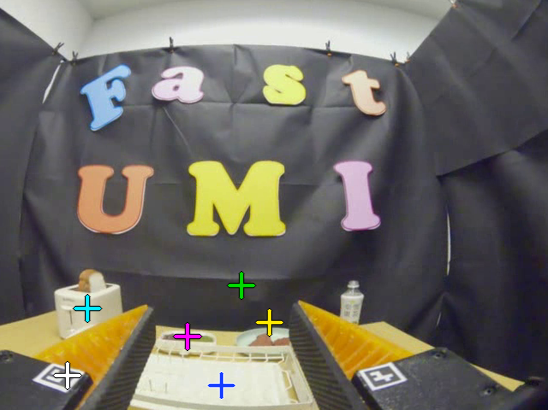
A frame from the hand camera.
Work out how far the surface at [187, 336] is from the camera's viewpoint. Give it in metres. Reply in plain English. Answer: In this image, the depth of the surface at [187, 336] is roughly 0.676 meters.
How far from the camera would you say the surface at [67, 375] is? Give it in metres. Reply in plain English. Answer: From where the picture was taken, the surface at [67, 375] is about 0.052 meters away.
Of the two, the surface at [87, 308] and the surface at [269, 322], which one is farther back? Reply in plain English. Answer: As for the surface at [87, 308] and the surface at [269, 322], the farther away is the surface at [269, 322].
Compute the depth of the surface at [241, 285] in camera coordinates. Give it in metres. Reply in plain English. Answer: The z-distance from the camera to the surface at [241, 285] is 0.922 meters.
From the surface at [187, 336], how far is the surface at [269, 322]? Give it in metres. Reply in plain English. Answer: The direct distance between the surface at [187, 336] and the surface at [269, 322] works out to 0.324 meters.
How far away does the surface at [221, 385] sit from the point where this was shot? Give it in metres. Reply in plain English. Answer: The distance from the camera to the surface at [221, 385] is 0.401 meters.
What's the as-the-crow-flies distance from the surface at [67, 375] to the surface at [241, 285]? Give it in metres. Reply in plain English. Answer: The surface at [241, 285] lies at a distance from the surface at [67, 375] of about 0.907 meters.
